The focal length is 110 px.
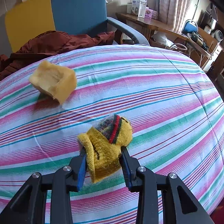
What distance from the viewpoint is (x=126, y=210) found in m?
0.098

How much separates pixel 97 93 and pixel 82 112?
0.046m

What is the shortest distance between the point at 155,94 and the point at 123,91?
6.8cm

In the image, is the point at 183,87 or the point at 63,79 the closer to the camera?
the point at 63,79

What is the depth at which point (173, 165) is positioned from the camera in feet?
0.441

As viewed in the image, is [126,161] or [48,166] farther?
[48,166]

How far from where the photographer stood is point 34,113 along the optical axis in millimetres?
159

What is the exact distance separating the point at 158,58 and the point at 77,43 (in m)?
0.282

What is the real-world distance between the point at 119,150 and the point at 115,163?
0.015 m

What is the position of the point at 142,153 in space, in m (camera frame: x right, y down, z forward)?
(0.047, 0.061, 0.143)

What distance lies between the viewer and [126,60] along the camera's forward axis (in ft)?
0.819

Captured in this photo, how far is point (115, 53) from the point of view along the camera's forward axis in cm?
26.0

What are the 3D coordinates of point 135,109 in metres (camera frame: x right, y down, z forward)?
(0.040, -0.005, 0.179)

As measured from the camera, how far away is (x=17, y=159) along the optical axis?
0.367 ft

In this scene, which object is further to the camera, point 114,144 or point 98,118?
point 98,118

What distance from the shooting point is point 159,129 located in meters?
0.164

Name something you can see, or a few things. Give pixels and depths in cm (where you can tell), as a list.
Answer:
- chair [77, 15]
- crumpled rust-red quilted jacket [49, 46]: 29.1 cm
- tan foam block [53, 81]: 14.7 cm
- yellow knitted sock [108, 144]: 10.1 cm
- cluttered wooden desk [156, 24]

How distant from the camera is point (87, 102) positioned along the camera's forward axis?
0.180 metres
